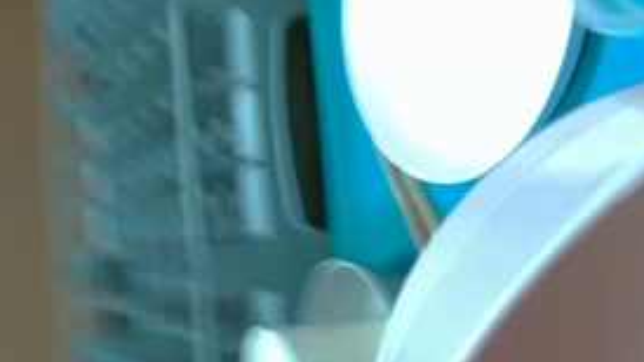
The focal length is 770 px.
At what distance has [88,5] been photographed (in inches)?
33.59

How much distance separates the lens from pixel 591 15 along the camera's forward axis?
12.27 inches

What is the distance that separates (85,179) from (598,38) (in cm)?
79.2

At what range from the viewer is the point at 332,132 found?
519mm

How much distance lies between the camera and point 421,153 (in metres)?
0.417

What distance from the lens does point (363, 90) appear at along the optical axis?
45.5 centimetres

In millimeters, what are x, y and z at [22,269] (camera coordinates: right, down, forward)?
(-401, 119, 1049)

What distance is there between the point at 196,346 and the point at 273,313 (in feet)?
0.179

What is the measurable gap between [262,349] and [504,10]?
0.228m

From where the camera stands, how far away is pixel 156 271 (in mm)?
801

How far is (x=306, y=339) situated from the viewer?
1.365ft

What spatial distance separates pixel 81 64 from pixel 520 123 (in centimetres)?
69.4

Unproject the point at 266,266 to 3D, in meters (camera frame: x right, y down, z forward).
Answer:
(-0.036, 0.058, 0.514)

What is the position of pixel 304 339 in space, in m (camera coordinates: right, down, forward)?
(-0.009, 0.086, 0.416)

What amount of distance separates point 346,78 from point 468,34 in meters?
0.125

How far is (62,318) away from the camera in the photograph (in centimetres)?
106.9

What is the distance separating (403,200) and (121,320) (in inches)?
21.42

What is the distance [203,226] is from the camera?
50.0 centimetres
